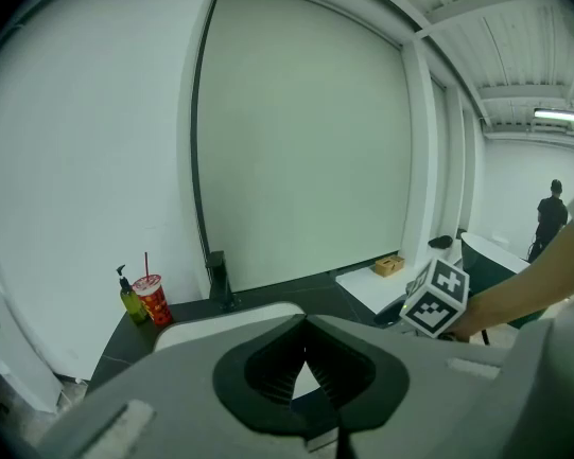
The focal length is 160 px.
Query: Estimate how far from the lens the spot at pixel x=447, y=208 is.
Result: 140.7 centimetres.
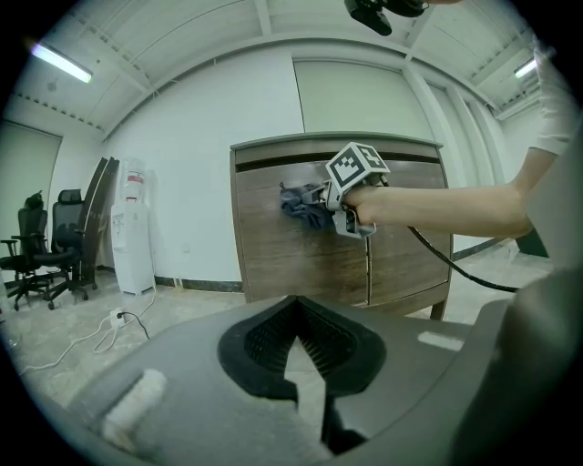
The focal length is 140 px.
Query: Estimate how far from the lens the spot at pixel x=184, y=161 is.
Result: 93.5 centimetres.
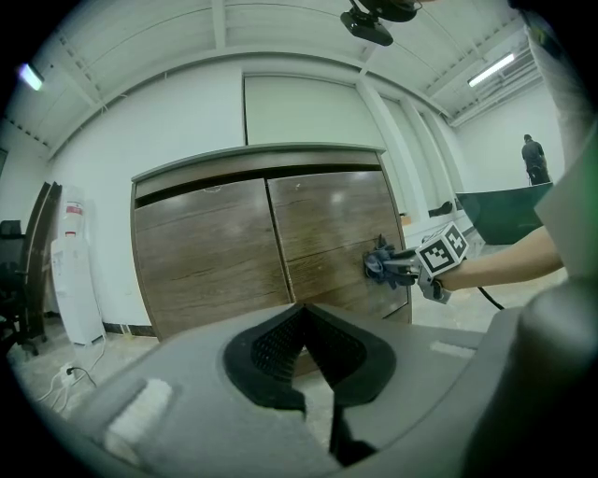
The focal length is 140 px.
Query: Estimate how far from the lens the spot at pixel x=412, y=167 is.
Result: 120.8 centimetres.
